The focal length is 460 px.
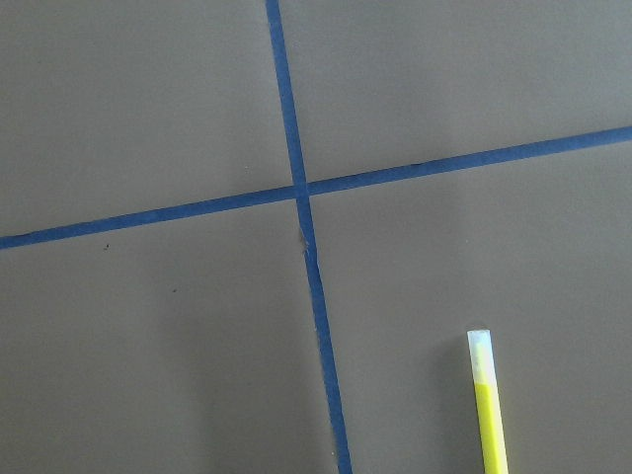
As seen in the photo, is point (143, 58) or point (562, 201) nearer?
point (562, 201)

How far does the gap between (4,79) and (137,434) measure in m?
0.306

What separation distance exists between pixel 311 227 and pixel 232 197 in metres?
0.066

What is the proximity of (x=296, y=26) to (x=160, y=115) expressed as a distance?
126 mm

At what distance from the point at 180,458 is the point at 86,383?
95mm

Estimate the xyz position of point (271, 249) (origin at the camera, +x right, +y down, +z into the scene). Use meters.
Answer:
(-0.035, 0.011, 0.349)

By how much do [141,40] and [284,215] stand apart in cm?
18.0

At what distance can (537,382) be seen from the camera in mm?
329

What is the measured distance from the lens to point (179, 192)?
0.356 meters

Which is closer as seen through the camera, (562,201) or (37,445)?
(562,201)

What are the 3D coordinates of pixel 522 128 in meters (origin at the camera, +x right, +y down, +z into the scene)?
(0.151, -0.078, 0.334)

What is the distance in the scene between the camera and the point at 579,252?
12.95 inches

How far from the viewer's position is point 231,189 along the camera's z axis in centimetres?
35.2

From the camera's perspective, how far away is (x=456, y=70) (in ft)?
1.113

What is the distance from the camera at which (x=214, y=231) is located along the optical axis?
0.353 m

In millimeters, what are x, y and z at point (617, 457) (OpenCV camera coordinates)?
(215, 159, 324)

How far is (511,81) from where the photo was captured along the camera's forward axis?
33.6 cm

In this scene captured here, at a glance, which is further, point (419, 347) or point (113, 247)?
point (113, 247)

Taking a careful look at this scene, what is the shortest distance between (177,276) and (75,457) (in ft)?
0.543

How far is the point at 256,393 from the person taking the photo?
0.348m

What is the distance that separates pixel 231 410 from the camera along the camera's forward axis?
34.9 centimetres
